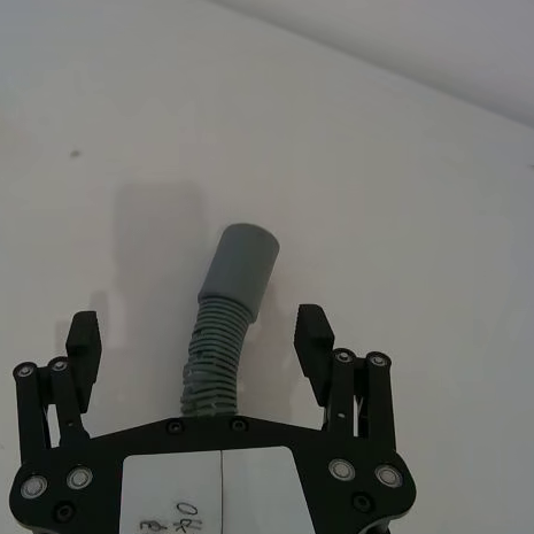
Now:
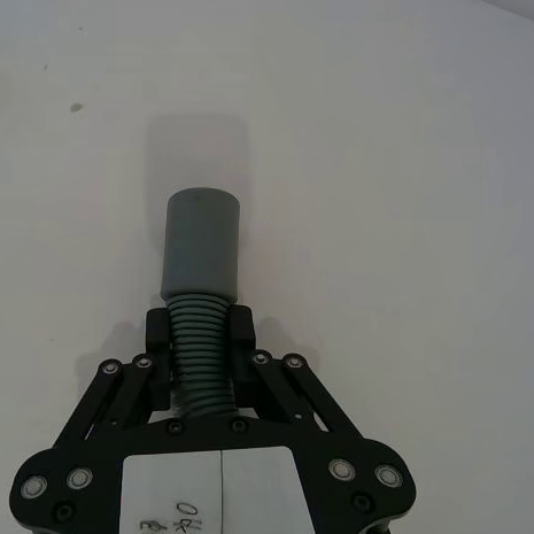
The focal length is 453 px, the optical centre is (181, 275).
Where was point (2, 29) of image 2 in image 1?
[11, 91]
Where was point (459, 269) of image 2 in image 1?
[389, 280]
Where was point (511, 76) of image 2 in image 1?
[419, 135]
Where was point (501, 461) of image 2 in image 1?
[428, 429]
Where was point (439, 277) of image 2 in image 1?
[373, 287]
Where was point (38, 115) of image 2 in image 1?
[43, 160]
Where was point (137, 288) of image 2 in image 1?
[129, 300]
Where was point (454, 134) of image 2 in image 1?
[379, 178]
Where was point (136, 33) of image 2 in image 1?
[124, 97]
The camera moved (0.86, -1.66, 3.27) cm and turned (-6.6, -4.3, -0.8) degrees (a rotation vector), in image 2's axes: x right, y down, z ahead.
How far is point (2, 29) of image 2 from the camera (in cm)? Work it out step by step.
In image 1: (11, 91)
Lens distortion: small
Corrected for the turn = (11, 91) rotated by (6.6, 4.3, 0.8) degrees = (44, 30)
Shift in x = 44 - 2 = 42 px
Pixels from centre = 44 - 181 = -137 px
Depth = (focal length * move right - pixels from centre * move ahead) / shift = (453 * 0.86 - (-137) * 3.27) / 42 = (389.58 - (-447.99)) / 42 = 837.57 / 42 = 19.9 cm
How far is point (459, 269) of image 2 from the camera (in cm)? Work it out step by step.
In image 1: (389, 280)
Lens distortion: small
Corrected for the turn = (389, 280) rotated by (6.6, 4.3, 0.8) degrees = (433, 230)
Shift in y = 230 - 269 = -39 px
Pixels from centre = 230 - 275 = -45 px
Depth = (focal length * move down - pixels from centre * move ahead) / shift = (453 * (-1.66) - (-45) * 3.27) / (-39) = (-751.98 - (-147.15)) / (-39) = -604.83 / (-39) = 15.5 cm
